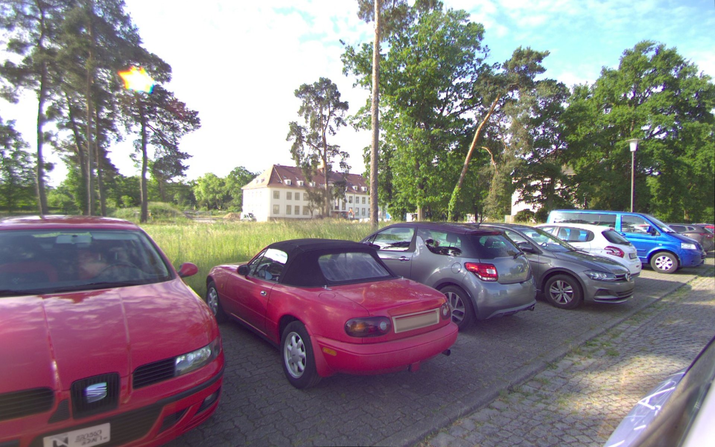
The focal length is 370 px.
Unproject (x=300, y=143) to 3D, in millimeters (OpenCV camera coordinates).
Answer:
(-7856, -10909, 55495)

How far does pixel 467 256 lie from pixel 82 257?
191 inches

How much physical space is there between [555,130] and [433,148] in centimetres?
1818

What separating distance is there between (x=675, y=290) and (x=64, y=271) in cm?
1183

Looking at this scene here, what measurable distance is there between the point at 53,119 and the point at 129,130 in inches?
373

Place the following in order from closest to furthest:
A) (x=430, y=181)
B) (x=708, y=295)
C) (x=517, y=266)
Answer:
(x=517, y=266) < (x=708, y=295) < (x=430, y=181)

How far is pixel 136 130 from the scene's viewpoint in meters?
38.1

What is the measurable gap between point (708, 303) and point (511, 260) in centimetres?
518

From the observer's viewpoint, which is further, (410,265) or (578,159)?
(578,159)

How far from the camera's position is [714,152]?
46515 mm

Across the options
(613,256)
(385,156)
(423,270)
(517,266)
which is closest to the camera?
(517,266)

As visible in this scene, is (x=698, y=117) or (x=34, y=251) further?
(x=698, y=117)

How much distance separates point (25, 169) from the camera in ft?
253

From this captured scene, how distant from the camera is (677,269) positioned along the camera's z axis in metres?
12.1

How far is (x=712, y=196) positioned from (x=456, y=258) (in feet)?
312

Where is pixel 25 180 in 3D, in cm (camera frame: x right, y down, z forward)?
(-6642, -754, 7493)

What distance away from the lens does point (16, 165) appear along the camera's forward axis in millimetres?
74699

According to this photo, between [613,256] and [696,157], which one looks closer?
[613,256]

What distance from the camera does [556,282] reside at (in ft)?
22.3

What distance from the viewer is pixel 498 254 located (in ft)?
16.8

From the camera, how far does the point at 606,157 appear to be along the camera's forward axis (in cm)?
5504

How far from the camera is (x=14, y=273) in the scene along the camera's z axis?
11.1ft

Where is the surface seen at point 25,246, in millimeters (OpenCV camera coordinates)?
(-3137, 245, 3540)
